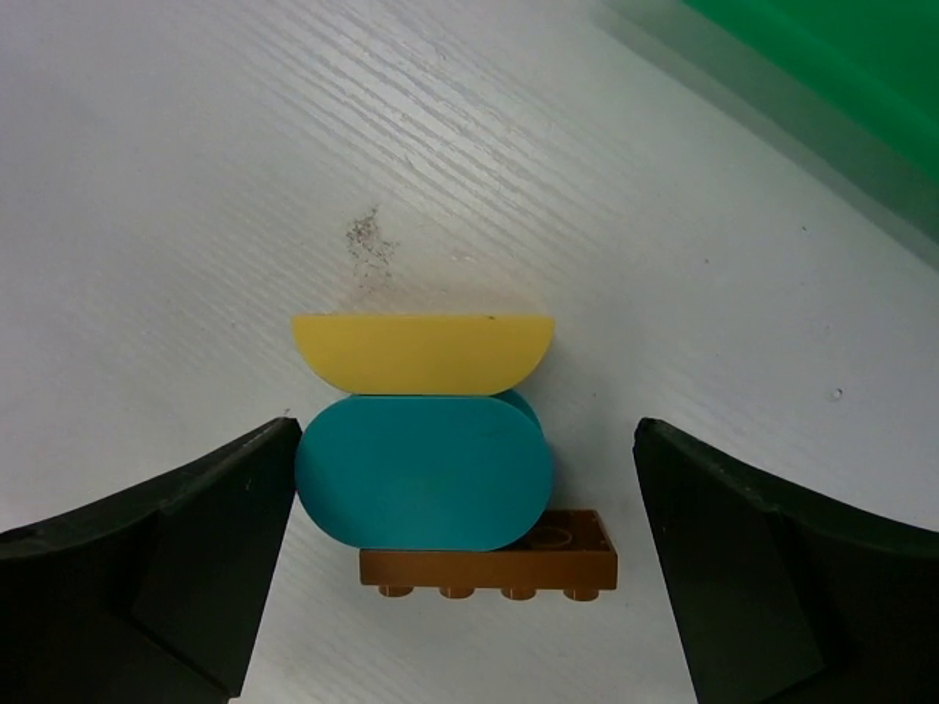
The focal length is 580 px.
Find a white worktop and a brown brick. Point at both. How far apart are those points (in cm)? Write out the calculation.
White worktop: at (219, 176), depth ≈ 16.8 cm
Brown brick: at (492, 565), depth ≈ 14.0 cm
Offset in the image plane ≈ 12.9 cm
Depth offset = 16.8 − 14.0 = 2.8 cm
Total distance = √(offset in the image plane² + depth offset²) = √(12.9² + 2.8²) = 13.2 cm
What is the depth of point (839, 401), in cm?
16.2
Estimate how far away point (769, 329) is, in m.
0.162
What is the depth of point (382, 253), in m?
0.166
